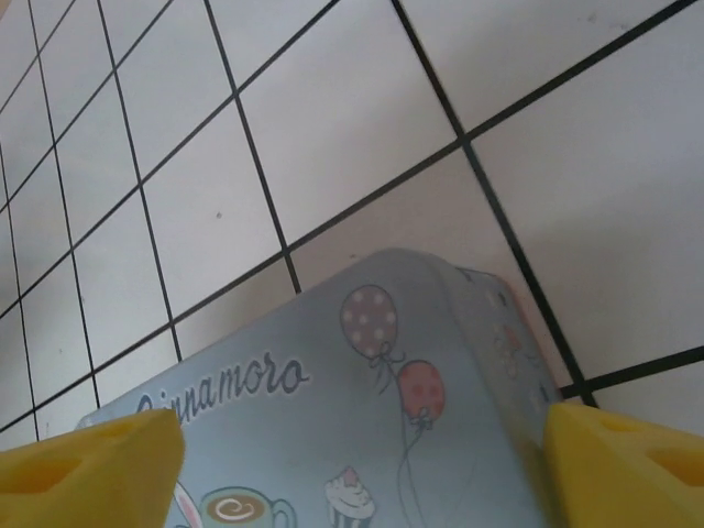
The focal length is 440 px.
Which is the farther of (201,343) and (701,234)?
(201,343)

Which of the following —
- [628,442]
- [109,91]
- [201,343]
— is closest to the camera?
[628,442]

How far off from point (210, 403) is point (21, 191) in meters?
0.39

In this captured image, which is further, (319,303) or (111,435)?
(319,303)

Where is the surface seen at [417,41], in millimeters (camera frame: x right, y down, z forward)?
(28, -97, 185)

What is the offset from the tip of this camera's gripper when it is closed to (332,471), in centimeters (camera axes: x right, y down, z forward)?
(-0.7, 1.3, 0.8)

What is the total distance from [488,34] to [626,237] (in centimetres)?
9.3

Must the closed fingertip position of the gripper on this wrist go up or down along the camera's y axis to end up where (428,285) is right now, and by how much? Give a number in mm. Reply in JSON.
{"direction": "up", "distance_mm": 31}

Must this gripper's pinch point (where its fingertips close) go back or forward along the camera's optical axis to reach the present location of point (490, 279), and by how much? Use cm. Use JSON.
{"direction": "forward", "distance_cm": 5.7}

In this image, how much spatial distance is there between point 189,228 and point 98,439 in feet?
0.65

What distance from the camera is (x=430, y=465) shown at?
3.49 inches

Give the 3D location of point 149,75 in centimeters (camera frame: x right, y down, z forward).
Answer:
(-13.8, -13.2, 29.4)

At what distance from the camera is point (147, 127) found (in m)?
0.29

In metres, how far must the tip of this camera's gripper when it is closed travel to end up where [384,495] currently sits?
0.02

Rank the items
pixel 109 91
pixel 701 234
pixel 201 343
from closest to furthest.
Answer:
pixel 701 234 < pixel 201 343 < pixel 109 91

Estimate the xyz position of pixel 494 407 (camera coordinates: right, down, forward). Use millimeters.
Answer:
(27, 26, 82)

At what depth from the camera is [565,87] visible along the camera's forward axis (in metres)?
0.15

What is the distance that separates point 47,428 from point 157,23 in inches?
12.54

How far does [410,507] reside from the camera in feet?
0.30

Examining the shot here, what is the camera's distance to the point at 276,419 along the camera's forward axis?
112 millimetres

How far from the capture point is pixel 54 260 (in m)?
0.35

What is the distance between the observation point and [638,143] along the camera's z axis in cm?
13.9

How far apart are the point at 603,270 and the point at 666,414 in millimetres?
47

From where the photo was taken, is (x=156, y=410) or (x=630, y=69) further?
(x=630, y=69)

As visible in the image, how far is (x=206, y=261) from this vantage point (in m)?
0.25

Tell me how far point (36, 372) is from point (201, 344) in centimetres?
21.4

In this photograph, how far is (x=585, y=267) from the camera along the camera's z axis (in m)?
0.15
